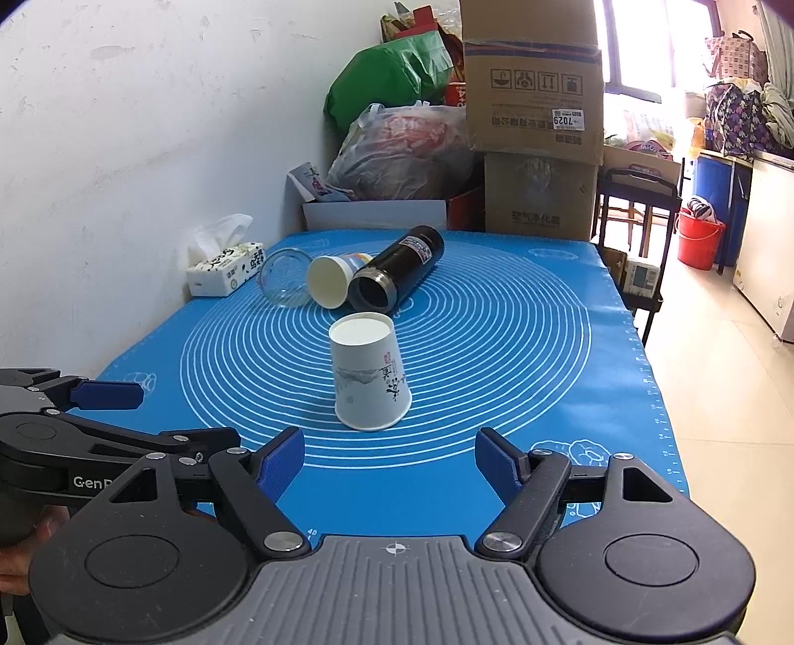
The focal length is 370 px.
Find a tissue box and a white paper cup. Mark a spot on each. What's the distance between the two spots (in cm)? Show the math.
Tissue box: pixel (216, 276), depth ≈ 56.2 cm
White paper cup: pixel (373, 395), depth ≈ 29.4 cm
Difference in the image plane ≈ 32.0 cm
Depth difference = 56.2 − 29.4 = 26.8 cm
Total distance = √(difference in the image plane² + depth difference²) = √(32.0² + 26.8²) = 41.7 cm
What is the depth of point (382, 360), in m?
0.285
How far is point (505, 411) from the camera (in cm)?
31.3
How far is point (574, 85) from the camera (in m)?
0.484
